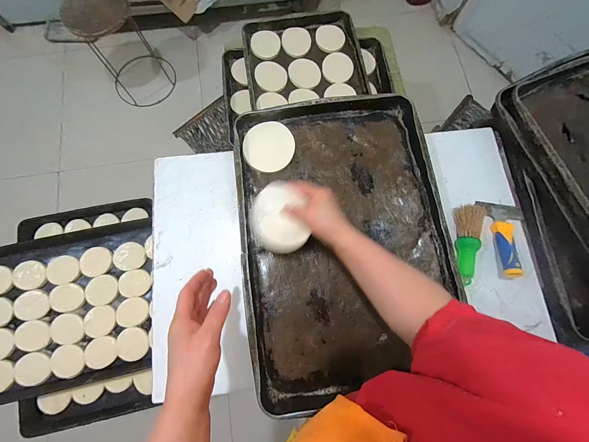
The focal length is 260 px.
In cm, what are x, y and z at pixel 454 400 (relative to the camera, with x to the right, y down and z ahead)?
(12.4, 13.9, 20.3)

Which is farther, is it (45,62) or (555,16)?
(45,62)

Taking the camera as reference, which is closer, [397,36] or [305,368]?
[305,368]

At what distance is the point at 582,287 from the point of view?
0.57 m

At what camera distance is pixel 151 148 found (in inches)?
59.14

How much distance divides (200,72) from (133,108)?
0.43 m

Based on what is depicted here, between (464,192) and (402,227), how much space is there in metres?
0.17

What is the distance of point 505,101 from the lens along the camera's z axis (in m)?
0.55

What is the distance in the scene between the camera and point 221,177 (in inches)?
22.57

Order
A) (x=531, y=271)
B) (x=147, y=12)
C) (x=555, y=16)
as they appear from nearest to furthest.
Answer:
(x=531, y=271) < (x=555, y=16) < (x=147, y=12)

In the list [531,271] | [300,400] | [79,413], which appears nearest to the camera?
[300,400]

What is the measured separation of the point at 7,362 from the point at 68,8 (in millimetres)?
1294

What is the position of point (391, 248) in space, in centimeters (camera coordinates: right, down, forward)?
(20.2, 5.7, 54.9)

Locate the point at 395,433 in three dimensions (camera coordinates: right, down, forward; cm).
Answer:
(8.4, 17.6, 21.7)

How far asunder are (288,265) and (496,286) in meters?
0.42

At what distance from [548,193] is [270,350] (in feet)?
2.12

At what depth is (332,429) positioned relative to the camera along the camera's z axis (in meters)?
0.27

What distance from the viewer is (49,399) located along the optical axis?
73.0cm

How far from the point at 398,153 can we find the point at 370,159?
0.197 ft

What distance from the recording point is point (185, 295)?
331 millimetres

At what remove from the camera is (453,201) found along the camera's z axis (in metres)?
0.57

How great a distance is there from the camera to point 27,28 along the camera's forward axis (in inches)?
59.34

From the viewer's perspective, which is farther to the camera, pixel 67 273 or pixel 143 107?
pixel 143 107
